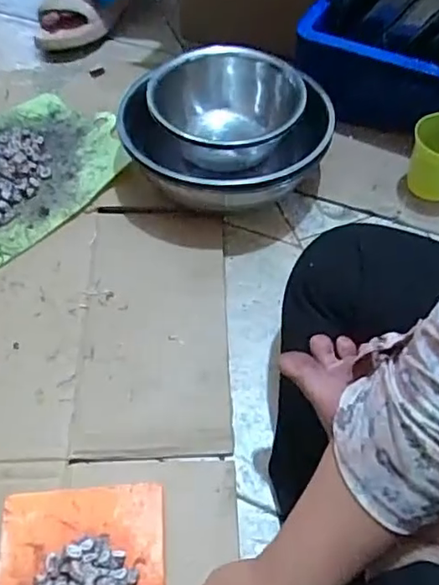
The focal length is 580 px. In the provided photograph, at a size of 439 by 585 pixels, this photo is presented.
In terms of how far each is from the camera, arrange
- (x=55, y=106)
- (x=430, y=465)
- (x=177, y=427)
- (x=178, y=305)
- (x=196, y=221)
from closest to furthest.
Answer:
(x=430, y=465), (x=177, y=427), (x=178, y=305), (x=196, y=221), (x=55, y=106)

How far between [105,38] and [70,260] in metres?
0.462

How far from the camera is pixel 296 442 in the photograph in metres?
0.626

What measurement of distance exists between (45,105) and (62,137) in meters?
0.077

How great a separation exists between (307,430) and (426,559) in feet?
0.784

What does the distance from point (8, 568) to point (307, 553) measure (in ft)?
0.889

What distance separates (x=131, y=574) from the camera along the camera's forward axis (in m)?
0.495

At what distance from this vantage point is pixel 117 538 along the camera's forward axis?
0.518m

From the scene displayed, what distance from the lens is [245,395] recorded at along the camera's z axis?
2.005 ft

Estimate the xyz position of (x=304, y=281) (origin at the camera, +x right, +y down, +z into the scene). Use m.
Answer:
(0.078, -0.011, 0.533)

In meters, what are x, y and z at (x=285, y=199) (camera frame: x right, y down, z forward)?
(0.084, -0.120, 0.738)

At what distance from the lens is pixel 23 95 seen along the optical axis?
910 millimetres

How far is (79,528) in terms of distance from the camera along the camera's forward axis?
1.711 ft

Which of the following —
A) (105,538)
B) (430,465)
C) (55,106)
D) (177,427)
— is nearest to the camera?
(430,465)

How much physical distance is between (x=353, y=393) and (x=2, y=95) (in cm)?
75.7

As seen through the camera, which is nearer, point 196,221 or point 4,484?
point 4,484

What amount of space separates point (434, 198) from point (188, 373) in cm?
38.8

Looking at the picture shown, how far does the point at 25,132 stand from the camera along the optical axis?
81.9 cm

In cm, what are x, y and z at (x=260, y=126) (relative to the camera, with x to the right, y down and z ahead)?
(5.6, -22.8, 78.0)

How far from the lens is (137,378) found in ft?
1.971

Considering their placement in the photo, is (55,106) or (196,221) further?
(55,106)

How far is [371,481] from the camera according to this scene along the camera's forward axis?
38.2 cm
